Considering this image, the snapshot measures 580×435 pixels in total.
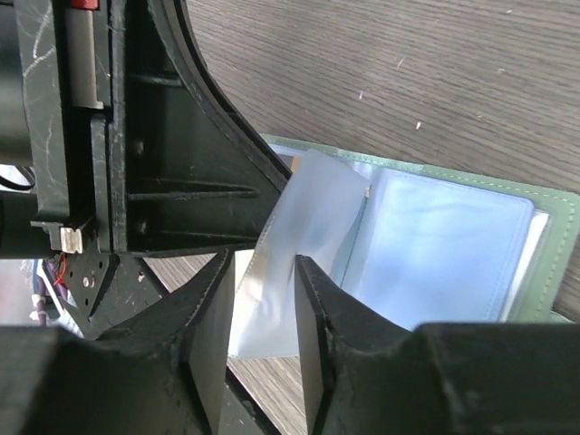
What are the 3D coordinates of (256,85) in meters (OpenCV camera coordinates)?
(-0.021, -0.081, 0.240)

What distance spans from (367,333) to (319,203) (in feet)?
0.290

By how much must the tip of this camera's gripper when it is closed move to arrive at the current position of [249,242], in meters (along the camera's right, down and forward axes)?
(-0.005, -0.007, 0.008)

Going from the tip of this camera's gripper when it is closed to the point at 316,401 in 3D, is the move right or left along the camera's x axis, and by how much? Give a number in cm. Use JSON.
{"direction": "right", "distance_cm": 1.7}

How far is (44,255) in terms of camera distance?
0.352 meters

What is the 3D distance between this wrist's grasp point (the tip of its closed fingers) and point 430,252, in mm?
71

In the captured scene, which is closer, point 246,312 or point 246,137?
point 246,137

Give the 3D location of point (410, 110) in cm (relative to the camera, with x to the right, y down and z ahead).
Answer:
(5.4, -4.9, 18.1)

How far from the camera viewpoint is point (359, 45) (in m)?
0.199

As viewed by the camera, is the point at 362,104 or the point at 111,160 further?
the point at 362,104

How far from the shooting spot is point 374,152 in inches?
7.45

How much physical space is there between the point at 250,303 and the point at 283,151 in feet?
0.308

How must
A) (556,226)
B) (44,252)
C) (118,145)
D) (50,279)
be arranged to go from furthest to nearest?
(50,279), (44,252), (556,226), (118,145)

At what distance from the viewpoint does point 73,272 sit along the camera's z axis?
13.95 inches

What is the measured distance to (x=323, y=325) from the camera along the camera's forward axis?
0.263 ft

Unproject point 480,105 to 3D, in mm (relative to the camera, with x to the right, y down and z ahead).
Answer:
(77, -46, 163)

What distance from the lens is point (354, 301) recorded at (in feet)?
0.318

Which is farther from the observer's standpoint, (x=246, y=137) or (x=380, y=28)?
(x=380, y=28)

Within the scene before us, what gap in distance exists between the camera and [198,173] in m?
0.143

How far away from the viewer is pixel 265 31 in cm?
23.9

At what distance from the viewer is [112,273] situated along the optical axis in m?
0.324

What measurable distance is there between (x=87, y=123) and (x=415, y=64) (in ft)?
0.461

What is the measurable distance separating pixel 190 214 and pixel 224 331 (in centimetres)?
5.2

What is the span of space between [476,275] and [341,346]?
11.0 centimetres

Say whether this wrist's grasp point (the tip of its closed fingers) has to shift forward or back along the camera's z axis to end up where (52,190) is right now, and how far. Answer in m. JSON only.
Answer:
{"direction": "back", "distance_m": 0.029}

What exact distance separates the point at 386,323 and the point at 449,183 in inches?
3.91

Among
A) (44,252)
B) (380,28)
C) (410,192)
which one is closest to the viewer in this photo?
(410,192)
